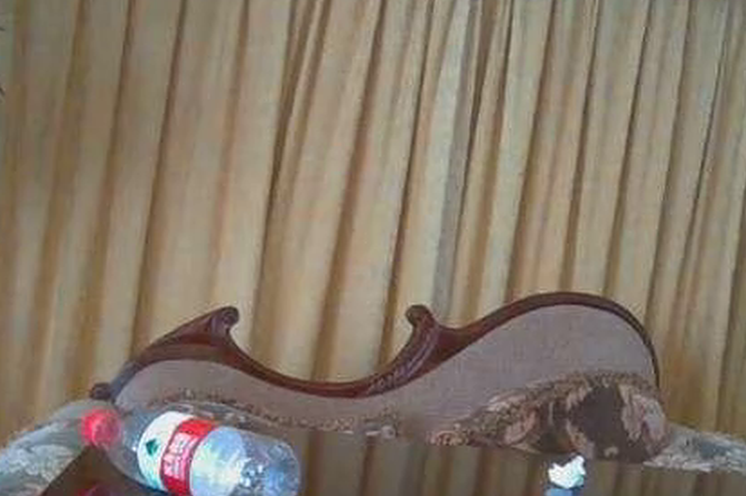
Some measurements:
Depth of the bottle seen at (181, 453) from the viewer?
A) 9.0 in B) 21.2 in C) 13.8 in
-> B
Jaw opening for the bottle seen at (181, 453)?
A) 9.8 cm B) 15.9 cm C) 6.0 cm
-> C
